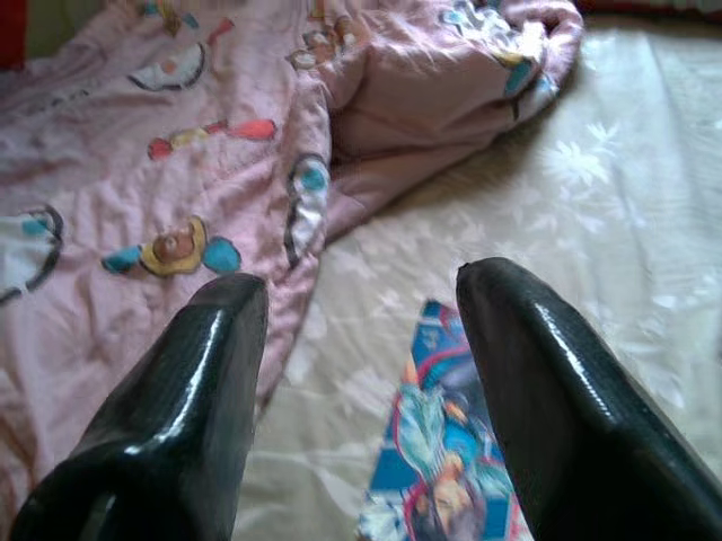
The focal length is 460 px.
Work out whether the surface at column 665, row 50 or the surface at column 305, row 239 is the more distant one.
the surface at column 665, row 50
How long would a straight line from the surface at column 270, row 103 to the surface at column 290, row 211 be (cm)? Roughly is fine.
~31 cm
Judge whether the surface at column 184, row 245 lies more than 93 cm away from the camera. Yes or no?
no
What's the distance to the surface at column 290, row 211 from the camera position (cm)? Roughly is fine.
~46 cm
